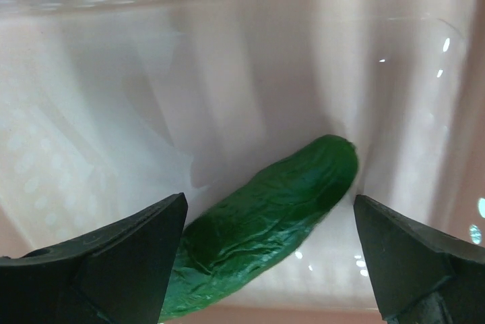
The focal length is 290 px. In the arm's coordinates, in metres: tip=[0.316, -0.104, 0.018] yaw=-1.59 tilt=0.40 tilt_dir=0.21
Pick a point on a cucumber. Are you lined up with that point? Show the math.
Cucumber: pixel (253, 229)
Spot straight below the gripper: (269, 201)
Offset right in the picture ~ -0.005 m
Offset up in the picture ~ 0.001 m
Picture right, in the arm's axes = (cos(yaw), sin(yaw)) = (cos(-1.59), sin(-1.59)) = (-0.019, -1.000)
Picture up, in the arm's axes = (-sin(yaw), cos(yaw)) = (1.000, -0.019)
Move = offset right * picture right + offset up * picture up = -0.005 * (-0.019, -1.000) + 0.001 * (1.000, -0.019) = (0.001, 0.005) m
Goal = tip + move = (0.316, -0.104) + (0.001, 0.005) = (0.317, -0.099) m
Length of the move = sqrt(0.001**2 + 0.005**2) = 0.005 m
Lined up (within 0.02 m)? 0.005 < 0.02, so yes
